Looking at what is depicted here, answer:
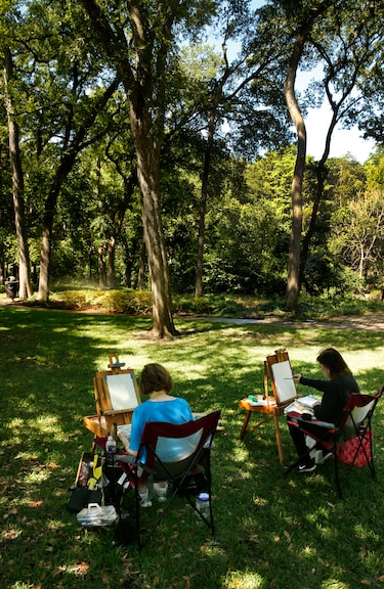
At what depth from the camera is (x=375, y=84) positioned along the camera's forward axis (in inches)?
753

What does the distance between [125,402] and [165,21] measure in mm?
9635

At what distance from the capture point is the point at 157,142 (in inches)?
458

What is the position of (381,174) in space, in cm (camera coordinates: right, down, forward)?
(1102, -701, 2391)

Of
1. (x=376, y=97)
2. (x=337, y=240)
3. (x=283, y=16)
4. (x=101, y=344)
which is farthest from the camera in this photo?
(x=337, y=240)

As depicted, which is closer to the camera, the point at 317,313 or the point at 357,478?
the point at 357,478

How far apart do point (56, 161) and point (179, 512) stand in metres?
20.3

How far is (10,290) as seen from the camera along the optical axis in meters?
20.7

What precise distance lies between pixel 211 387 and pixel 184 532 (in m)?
4.03

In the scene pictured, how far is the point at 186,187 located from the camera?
75.7 feet

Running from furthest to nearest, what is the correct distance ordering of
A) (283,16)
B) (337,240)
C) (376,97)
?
(337,240) → (376,97) → (283,16)

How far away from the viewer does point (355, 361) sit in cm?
966

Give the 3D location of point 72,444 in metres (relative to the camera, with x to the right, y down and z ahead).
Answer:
(-1.48, 1.85, 5.14)

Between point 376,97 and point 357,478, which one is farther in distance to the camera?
point 376,97

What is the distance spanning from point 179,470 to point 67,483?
1495mm

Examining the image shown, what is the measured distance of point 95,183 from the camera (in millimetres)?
26089

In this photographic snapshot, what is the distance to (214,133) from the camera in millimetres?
19491

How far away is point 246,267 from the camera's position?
26.4m

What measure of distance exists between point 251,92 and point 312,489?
1819 centimetres

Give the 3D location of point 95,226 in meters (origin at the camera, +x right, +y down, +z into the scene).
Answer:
(-5.71, -4.04, 24.42)

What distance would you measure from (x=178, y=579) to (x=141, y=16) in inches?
462

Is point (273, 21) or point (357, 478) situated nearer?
point (357, 478)

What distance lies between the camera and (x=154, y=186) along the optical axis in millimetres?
11450
